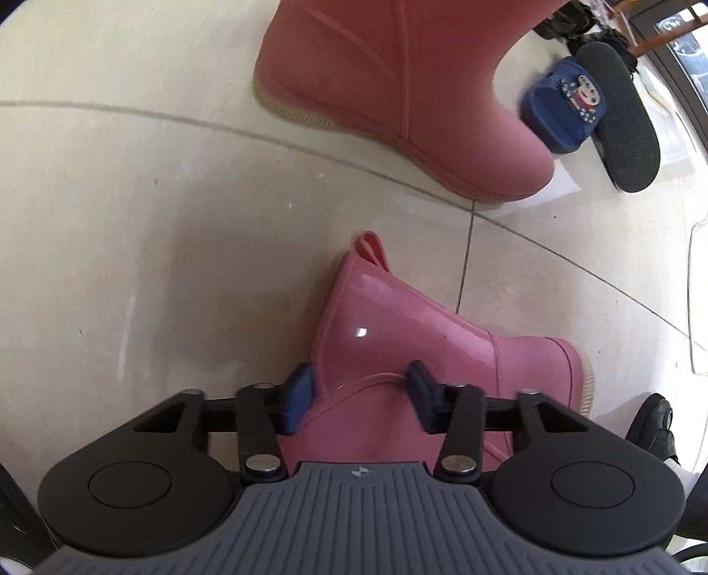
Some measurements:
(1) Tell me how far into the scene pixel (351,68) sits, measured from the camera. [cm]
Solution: 13.9
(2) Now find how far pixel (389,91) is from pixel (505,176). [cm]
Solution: 10.0
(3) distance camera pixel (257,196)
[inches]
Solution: 7.4
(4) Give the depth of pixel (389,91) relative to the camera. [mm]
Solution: 150
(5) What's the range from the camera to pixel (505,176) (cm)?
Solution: 20.0
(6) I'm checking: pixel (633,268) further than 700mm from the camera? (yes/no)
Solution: no
